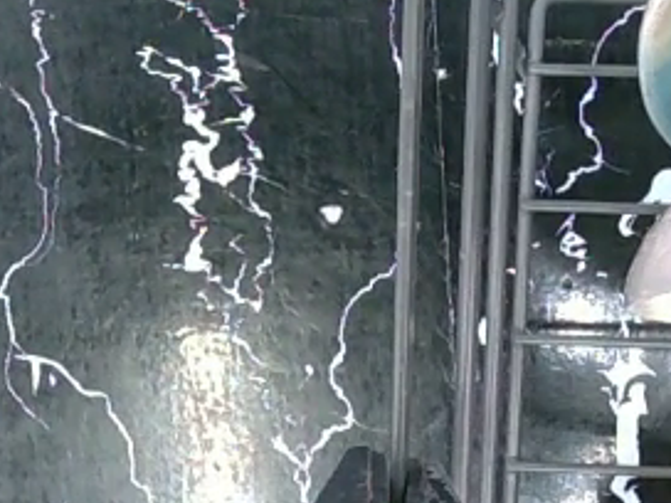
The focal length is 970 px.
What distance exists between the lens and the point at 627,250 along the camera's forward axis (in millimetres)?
233

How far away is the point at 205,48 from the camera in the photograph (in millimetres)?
249

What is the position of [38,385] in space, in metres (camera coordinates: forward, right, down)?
(0.256, -0.077, 0.036)

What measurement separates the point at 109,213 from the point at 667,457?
0.505ft

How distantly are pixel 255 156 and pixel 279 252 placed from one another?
0.081ft

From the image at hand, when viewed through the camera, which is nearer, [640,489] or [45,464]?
[640,489]

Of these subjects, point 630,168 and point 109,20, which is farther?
point 109,20

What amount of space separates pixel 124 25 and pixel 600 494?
6.60 inches

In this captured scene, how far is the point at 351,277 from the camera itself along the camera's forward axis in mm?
243

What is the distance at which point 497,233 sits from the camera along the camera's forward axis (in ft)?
0.766

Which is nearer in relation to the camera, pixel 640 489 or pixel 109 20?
pixel 640 489

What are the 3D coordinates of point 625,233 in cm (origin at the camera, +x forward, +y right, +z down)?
(23.3, 7.1, -0.5)

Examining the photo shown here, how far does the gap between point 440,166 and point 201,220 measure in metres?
0.062

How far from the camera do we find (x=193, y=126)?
9.83 inches

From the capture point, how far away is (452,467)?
227mm

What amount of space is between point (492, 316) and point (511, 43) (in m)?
0.064

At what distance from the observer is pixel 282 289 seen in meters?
0.246

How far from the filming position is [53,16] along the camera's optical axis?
255mm

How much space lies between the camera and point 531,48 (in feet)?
0.772

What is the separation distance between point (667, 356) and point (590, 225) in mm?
38

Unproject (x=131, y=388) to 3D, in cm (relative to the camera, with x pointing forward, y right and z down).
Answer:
(25.2, -5.2, 3.6)
